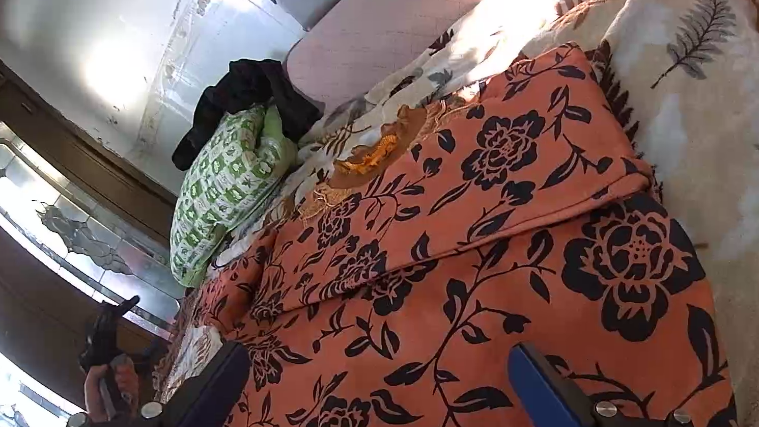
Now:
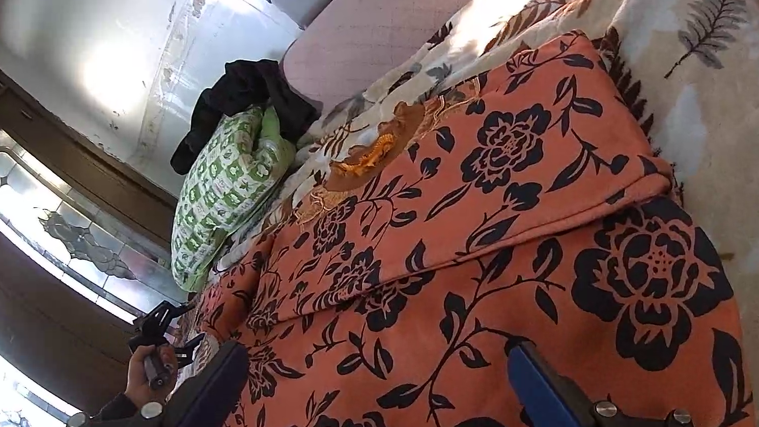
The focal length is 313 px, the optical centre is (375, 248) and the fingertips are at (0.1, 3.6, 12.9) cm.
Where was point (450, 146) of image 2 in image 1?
[451, 147]
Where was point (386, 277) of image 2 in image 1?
[392, 266]
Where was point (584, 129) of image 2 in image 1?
[574, 134]
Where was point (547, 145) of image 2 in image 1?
[540, 148]
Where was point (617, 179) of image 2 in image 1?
[602, 177]
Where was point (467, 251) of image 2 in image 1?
[468, 241]
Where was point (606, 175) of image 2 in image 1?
[592, 174]
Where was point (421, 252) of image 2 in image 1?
[425, 243]
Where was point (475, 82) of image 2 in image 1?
[475, 89]
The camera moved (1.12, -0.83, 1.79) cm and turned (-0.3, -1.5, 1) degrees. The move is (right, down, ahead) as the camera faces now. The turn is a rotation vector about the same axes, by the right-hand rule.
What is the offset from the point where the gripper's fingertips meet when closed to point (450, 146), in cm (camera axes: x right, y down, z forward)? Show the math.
Same point in image 1: (451, 147)
Lens distortion: small
With the camera's turn undone = (451, 147) rotated by (0.3, 1.5, -1) degrees = (458, 143)
Shift in x = 458 - 450 = 8 px, too small to triangulate
Depth ~ 24.5 cm
Right of the camera ~ 6.2 cm
Down from the camera ~ -8.5 cm
Offset = (right, down, depth) - fingertips = (6.2, -8.5, 24.5) - (0.1, 3.6, 12.9) = (6.1, -12.1, 11.6) cm
Would closing now pinch that exact spot? no
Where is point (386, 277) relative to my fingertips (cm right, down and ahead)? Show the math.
Same point in image 1: (392, 266)
Lens distortion: small
With the camera's turn undone = (392, 266) rotated by (0.3, 1.5, -1) degrees = (401, 264)
Shift in x = 401 - 386 = 15 px
Pixels from centre = 401 - 375 = 26 px
Depth = (focal length * move right - pixels from centre * move ahead) / shift = (313 * 1.12 - 26 * 1.79) / 15 = (350.56 - 46.54) / 15 = 304.02 / 15 = 20.3 cm
Right of the camera = (x - centre x) * depth / focal length = (386 - 375) * 20.3 / 313 = 0.7 cm
Down from the camera = (y - centre y) * depth / focal length = (277 - 248) * 20.3 / 313 = 1.9 cm
Offset = (right, down, depth) - fingertips = (0.7, 1.9, 20.3) - (0.1, 3.6, 12.9) = (0.6, -1.7, 7.4) cm
Would closing now pinch that exact spot? no
